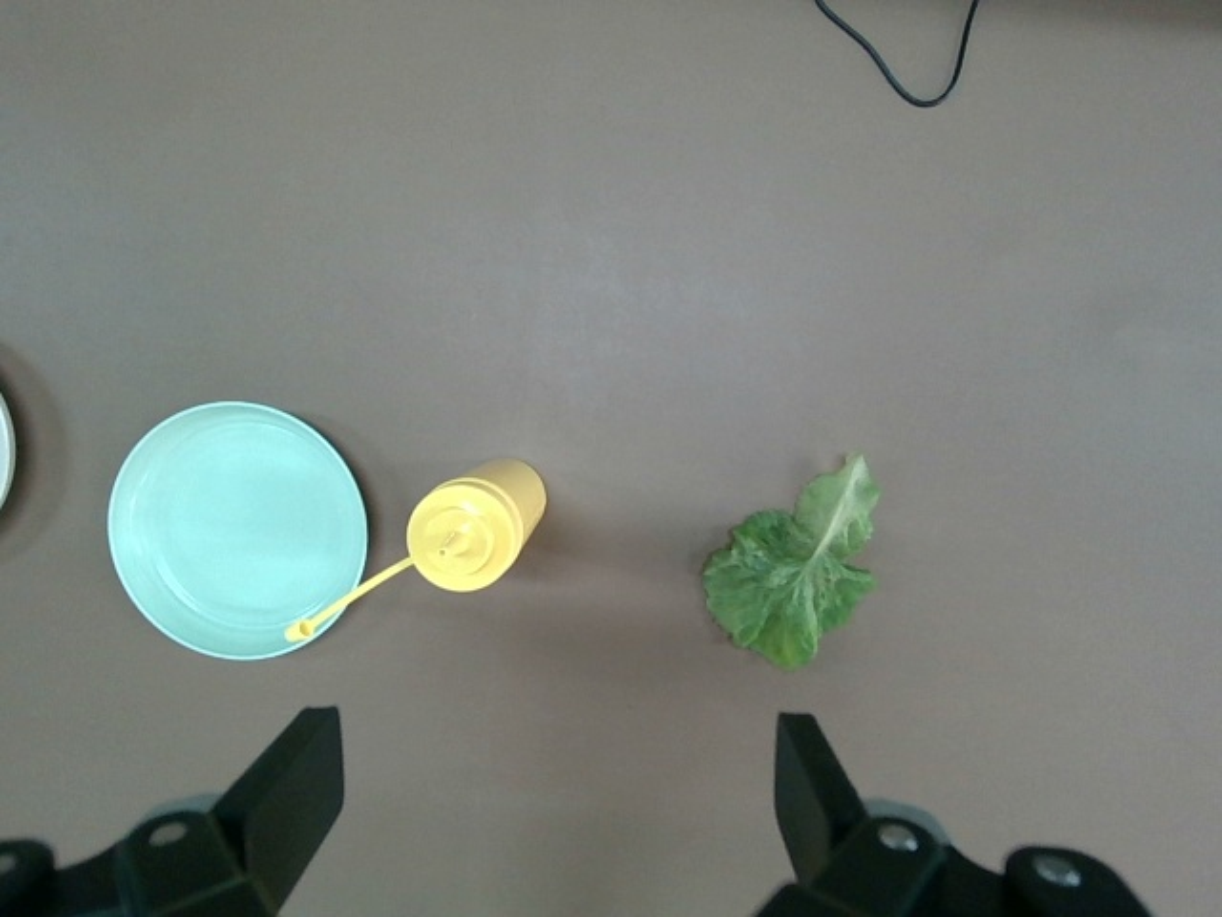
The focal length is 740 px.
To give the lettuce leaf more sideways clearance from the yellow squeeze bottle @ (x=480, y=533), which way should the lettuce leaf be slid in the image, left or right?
Right.

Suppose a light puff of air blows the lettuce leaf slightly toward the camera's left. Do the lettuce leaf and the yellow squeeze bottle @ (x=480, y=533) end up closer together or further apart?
Closer together.

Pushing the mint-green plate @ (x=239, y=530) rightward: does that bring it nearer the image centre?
Yes.

